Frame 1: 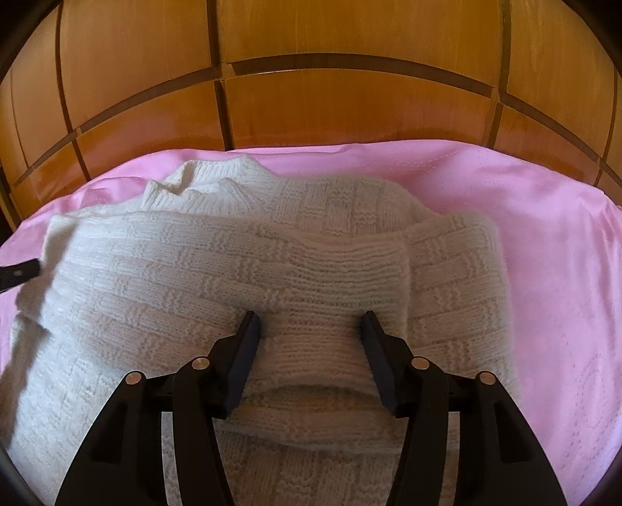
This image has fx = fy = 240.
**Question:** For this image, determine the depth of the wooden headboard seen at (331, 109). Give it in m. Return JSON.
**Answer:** {"answer_m": 0.257}

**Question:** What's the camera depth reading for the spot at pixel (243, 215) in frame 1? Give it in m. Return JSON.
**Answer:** {"answer_m": 0.171}

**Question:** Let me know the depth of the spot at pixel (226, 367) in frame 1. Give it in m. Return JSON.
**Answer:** {"answer_m": 0.073}

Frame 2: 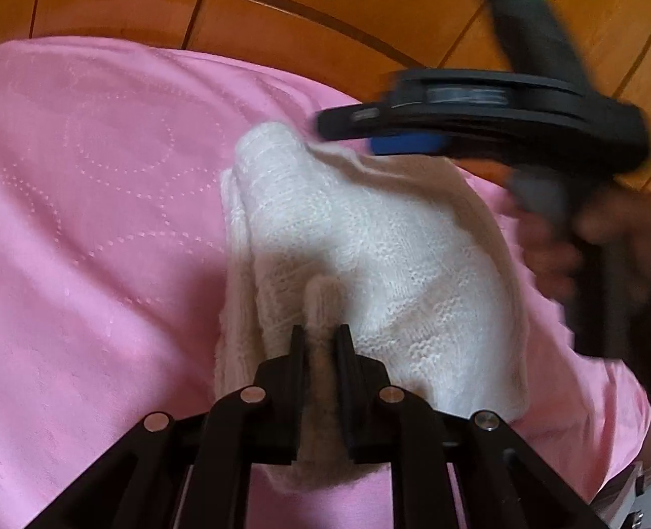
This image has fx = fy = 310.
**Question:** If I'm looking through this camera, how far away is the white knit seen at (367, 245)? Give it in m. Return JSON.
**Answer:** {"answer_m": 0.146}

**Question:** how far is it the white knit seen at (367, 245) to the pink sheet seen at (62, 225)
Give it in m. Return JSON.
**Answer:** {"answer_m": 0.177}

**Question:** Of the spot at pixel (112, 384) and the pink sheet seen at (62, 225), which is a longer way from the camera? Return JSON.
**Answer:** {"answer": "pink sheet seen at (62, 225)"}

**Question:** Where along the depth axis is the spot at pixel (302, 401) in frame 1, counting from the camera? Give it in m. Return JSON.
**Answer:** {"answer_m": 0.087}

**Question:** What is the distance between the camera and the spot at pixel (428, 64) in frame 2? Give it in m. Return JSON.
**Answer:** {"answer_m": 0.384}

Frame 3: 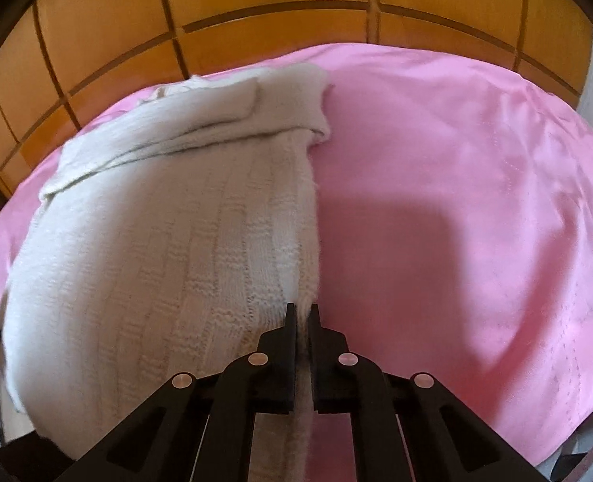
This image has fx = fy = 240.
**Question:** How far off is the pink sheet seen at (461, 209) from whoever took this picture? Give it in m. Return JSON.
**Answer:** {"answer_m": 0.153}

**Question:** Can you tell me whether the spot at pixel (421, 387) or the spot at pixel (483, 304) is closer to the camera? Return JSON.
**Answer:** {"answer": "spot at pixel (421, 387)"}

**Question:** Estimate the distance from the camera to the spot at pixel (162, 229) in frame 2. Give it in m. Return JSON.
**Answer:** {"answer_m": 0.174}

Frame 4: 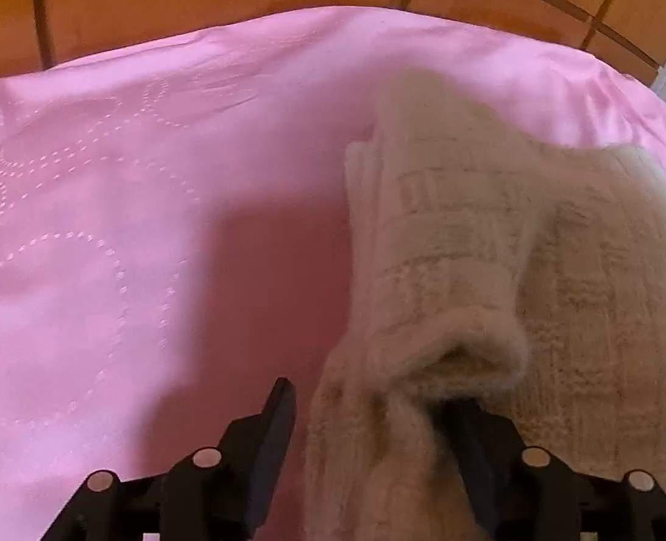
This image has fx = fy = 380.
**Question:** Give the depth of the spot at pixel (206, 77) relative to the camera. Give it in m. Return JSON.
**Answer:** {"answer_m": 0.259}

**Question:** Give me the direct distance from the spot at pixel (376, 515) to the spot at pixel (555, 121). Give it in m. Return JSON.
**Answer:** {"answer_m": 0.400}

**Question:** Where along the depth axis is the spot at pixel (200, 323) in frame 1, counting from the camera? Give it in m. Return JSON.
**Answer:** {"answer_m": 0.104}

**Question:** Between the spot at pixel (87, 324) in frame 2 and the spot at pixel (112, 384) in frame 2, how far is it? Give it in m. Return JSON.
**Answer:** {"answer_m": 0.033}

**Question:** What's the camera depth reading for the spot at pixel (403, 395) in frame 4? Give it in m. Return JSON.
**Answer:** {"answer_m": 0.091}

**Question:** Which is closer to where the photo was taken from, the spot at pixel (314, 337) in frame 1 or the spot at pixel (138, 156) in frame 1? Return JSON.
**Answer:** {"answer": "spot at pixel (314, 337) in frame 1"}

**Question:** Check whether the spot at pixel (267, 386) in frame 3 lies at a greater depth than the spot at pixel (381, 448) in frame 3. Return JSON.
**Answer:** {"answer": true}

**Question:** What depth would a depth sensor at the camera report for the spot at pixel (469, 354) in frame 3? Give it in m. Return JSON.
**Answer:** {"answer_m": 0.100}

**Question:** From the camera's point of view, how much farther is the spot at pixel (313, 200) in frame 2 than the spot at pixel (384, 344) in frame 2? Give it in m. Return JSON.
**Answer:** {"answer_m": 0.030}

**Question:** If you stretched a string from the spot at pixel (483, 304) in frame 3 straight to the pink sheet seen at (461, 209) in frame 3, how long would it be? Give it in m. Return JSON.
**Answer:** {"answer_m": 0.074}

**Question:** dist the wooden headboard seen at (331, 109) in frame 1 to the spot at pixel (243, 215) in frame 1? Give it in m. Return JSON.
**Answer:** {"answer_m": 0.192}

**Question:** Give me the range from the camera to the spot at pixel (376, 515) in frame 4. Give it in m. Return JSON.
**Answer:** {"answer_m": 0.079}

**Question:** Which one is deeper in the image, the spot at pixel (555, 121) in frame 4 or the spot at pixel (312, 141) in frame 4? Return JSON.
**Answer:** {"answer": "spot at pixel (555, 121) in frame 4"}

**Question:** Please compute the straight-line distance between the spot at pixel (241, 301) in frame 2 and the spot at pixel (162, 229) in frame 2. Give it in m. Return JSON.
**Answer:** {"answer_m": 0.082}

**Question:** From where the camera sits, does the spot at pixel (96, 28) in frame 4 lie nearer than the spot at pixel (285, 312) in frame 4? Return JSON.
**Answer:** {"answer": false}

